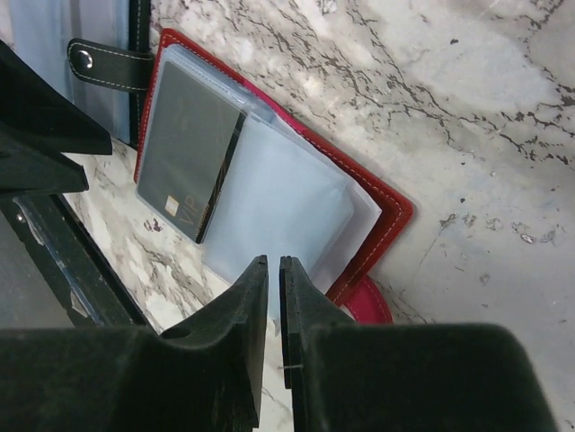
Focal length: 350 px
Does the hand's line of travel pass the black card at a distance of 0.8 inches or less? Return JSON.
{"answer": false}
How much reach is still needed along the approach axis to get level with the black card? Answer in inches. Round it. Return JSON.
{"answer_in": 3}
